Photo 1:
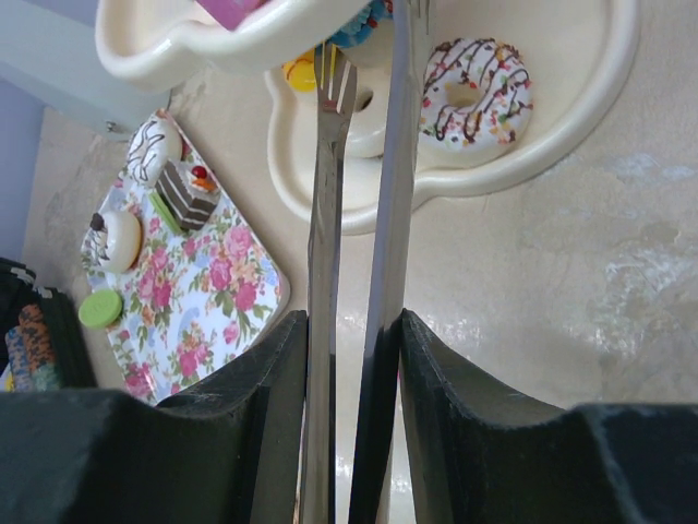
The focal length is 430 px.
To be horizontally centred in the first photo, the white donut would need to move left.
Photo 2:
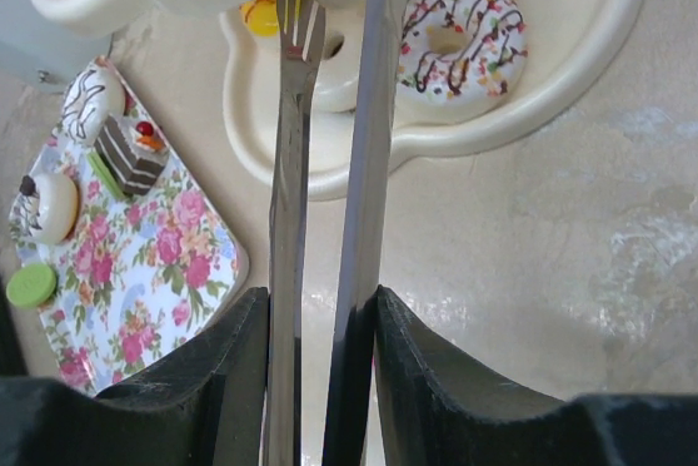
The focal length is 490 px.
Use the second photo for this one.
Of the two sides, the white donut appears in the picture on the right.
